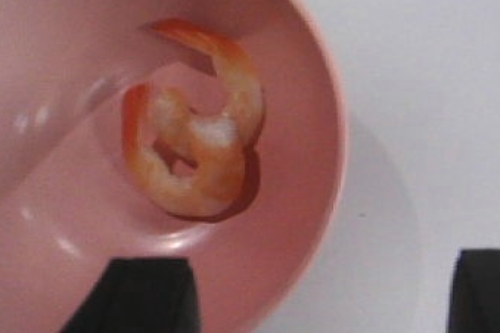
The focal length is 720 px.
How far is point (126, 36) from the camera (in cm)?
25.1
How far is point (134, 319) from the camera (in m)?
0.10
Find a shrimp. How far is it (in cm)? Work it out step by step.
Position in the image: (213, 142)
Endpoints: (122, 100), (252, 139)
Apparent size = sqrt((252 - 122)^2 + (139 - 100)^2) = 136 px
Real size: about 4.8 cm
Depth = focal length * real size / apparent size = 720 * 4.8 / 136 = 25.4 cm
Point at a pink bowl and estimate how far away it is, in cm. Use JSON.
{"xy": [19, 199], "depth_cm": 24.4}
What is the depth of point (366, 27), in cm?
27.1
